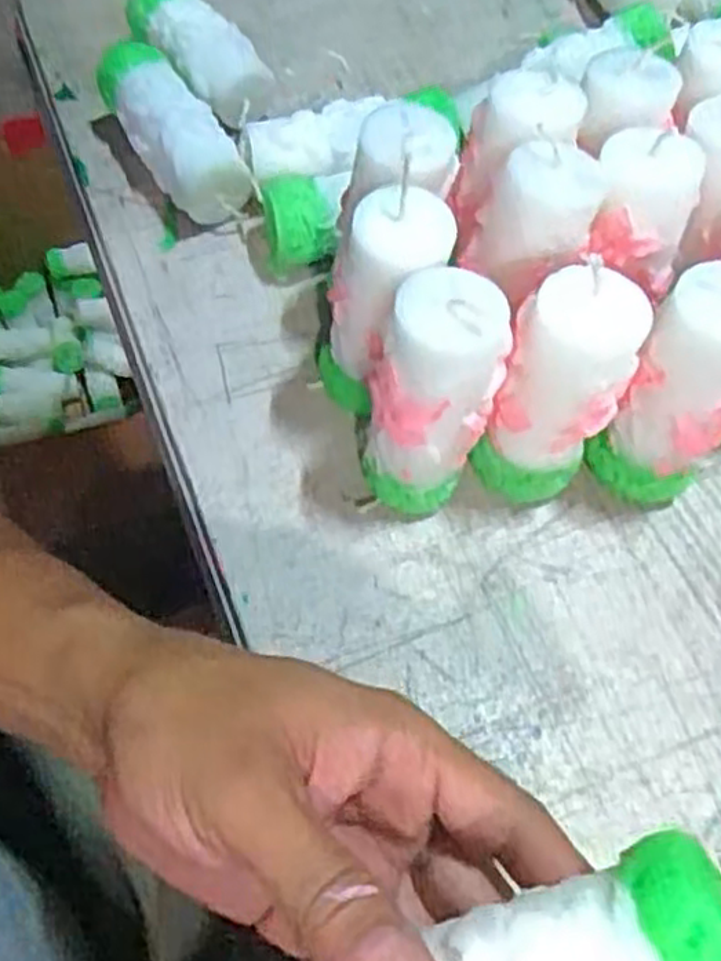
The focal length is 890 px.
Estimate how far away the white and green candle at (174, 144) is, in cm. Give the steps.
Edges: (107, 49), (237, 219)
Actual size: about 10.8 cm
Apparent size = sqrt((237 - 107)^2 + (219 - 49)^2) = 214 px
Distance = focal length * actual size / apparent size = 890 * 10.8 / 214 = 44.9 cm
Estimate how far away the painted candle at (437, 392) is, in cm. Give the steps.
Edges: (471, 271), (396, 513)
Actual size: about 9.3 cm
Apparent size = sqrt((471 - 396)^2 + (513 - 271)^2) = 253 px
Distance = focal length * actual size / apparent size = 890 * 9.3 / 253 = 32.7 cm
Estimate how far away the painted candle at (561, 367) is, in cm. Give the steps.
Edges: (612, 269), (501, 495)
Actual size: about 9.3 cm
Apparent size = sqrt((612 - 501)^2 + (495 - 269)^2) = 252 px
Distance = focal length * actual size / apparent size = 890 * 9.3 / 252 = 32.8 cm
